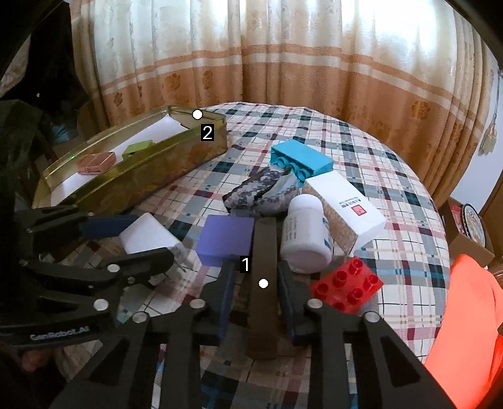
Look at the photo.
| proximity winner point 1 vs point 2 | Point 1. |
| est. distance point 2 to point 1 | 0.285 metres. |
